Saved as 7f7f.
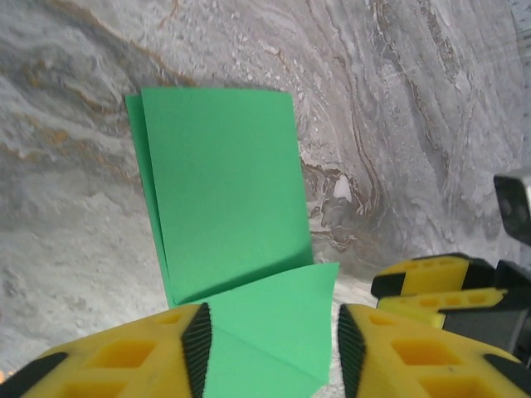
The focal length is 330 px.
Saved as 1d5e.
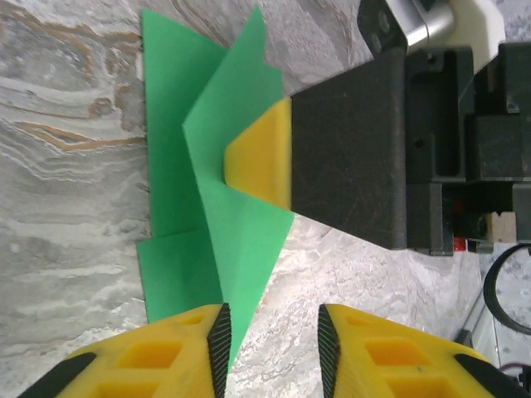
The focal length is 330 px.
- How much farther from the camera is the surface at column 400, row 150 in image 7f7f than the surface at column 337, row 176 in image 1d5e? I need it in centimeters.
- 19.4 centimeters
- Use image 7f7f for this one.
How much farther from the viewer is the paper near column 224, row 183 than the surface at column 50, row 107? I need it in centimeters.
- 5.0 centimeters
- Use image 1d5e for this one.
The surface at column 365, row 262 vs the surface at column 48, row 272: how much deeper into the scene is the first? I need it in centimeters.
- 15.9 centimeters
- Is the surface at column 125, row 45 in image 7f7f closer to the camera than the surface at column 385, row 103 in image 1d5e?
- no
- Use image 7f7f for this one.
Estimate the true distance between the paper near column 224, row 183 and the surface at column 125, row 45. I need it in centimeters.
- 7.3 centimeters
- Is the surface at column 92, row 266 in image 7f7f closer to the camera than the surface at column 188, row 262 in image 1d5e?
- yes
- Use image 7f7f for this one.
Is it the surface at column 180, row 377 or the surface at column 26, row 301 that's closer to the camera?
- the surface at column 180, row 377
